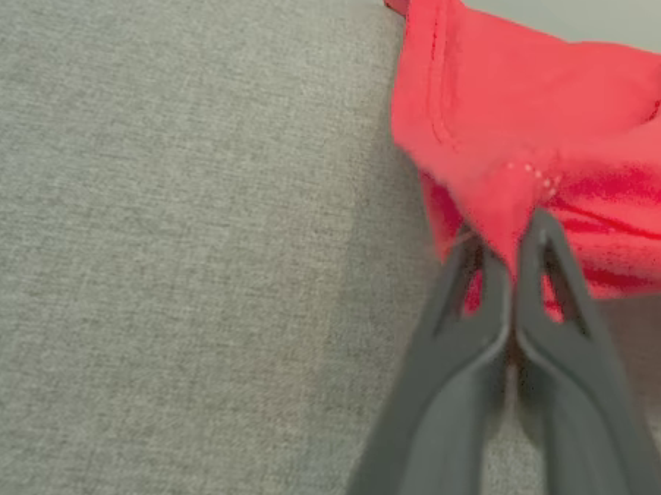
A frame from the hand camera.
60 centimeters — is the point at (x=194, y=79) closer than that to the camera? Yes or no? Yes.
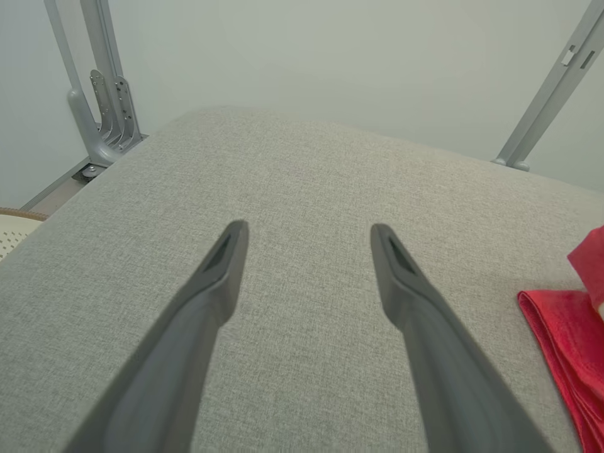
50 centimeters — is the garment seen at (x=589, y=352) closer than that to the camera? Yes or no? Yes.
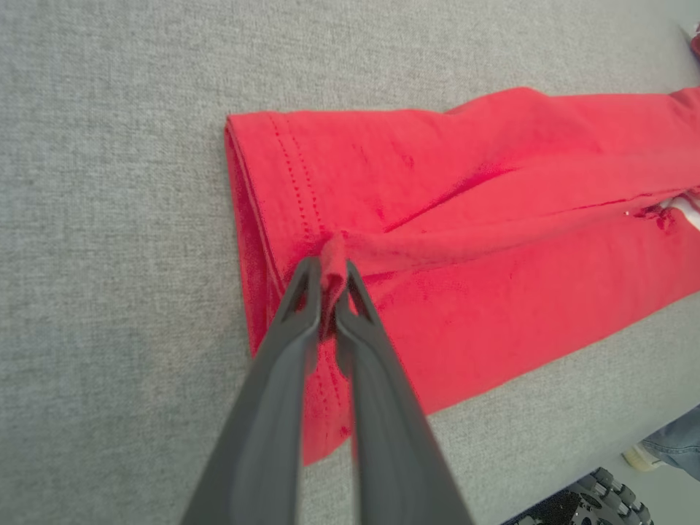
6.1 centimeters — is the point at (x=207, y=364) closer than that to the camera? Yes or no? No.
